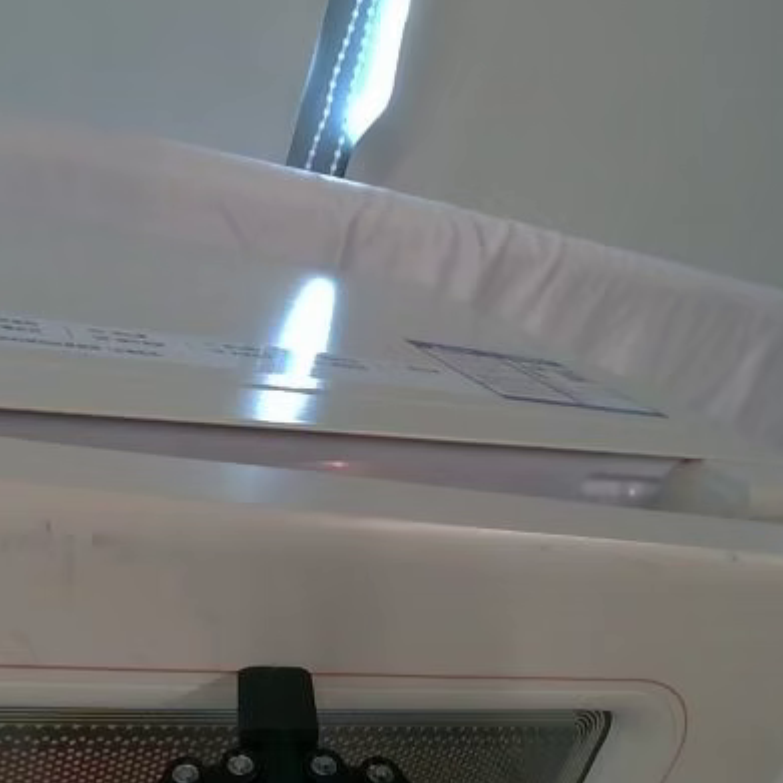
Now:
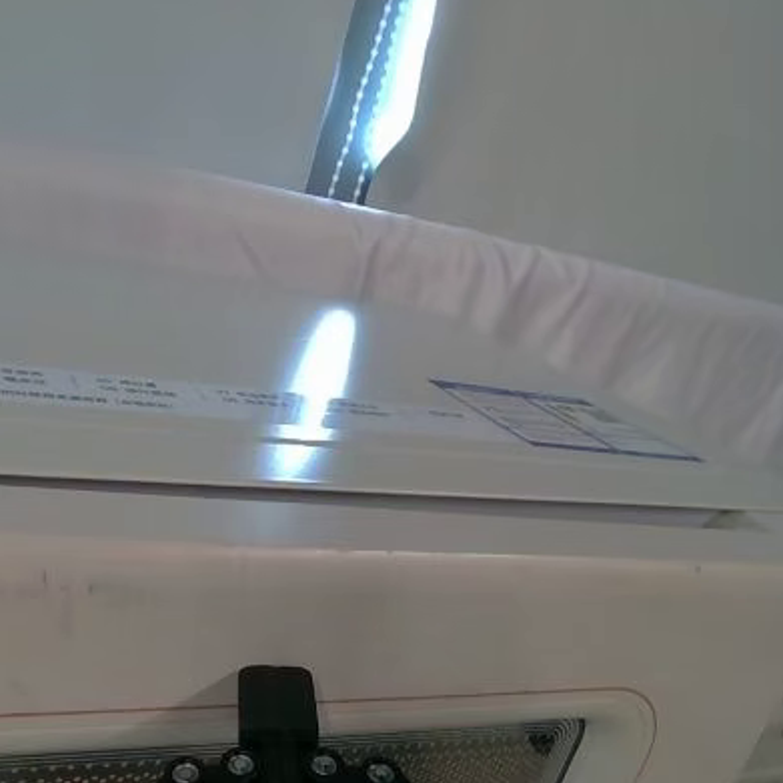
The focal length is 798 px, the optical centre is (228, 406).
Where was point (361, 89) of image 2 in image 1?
[340, 65]
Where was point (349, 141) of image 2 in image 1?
[325, 118]
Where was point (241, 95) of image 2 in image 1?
[222, 70]
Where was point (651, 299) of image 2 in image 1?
[623, 272]
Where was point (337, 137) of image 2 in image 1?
[315, 114]
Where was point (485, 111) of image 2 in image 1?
[462, 88]
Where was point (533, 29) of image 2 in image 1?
[509, 6]
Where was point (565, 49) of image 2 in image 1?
[540, 27]
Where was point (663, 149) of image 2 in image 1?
[635, 127]
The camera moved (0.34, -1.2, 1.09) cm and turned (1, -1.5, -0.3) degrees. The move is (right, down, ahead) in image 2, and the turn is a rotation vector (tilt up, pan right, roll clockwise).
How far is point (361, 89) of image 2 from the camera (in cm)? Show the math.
In image 1: (340, 65)
Lens distortion: small
With the camera's turn undone = (340, 65) rotated by (-1, 1.5, 0.3) degrees = (362, 81)
Shift in y = 81 − 89 = -8 px, too small to triangulate
Depth ≈ 72.7 cm
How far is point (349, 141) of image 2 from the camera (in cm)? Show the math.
In image 1: (325, 118)
Lens distortion: small
With the camera's turn undone = (325, 118) rotated by (-1, 1.5, 0.3) degrees = (347, 133)
Shift in y = 133 − 141 = -8 px, too small to triangulate
Depth ≈ 74.3 cm
